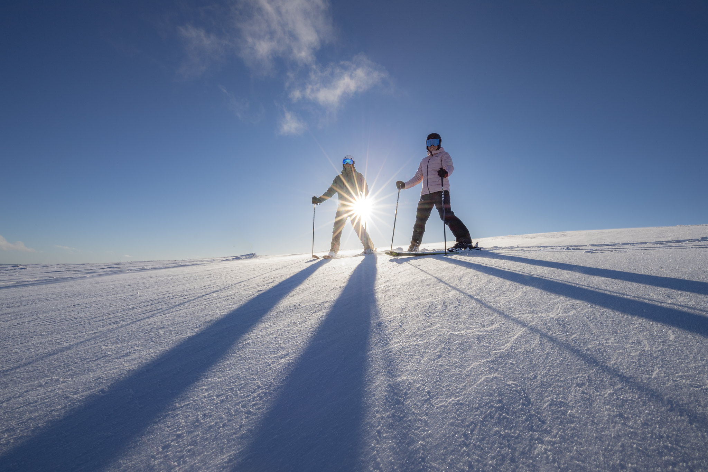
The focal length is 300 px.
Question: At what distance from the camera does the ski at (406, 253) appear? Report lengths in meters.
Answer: Roughly 3.95 meters.

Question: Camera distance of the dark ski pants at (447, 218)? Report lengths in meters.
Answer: 4.30 meters or so.

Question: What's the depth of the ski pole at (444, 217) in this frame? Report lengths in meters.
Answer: 4.32 meters from the camera.

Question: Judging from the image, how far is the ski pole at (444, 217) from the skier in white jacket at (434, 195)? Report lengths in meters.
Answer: Best guess: 0.38 meters.

